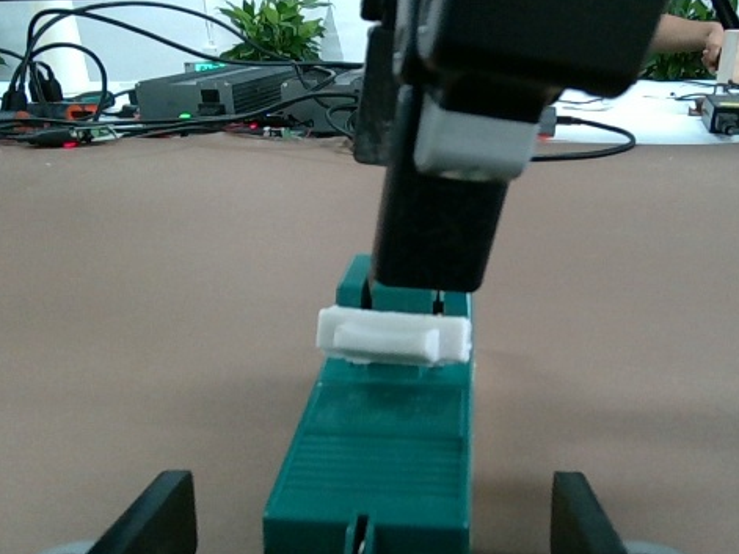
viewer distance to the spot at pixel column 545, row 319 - 25.9 cm
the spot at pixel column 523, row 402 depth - 20.5 cm
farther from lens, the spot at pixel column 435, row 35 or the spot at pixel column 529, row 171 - the spot at pixel column 529, row 171
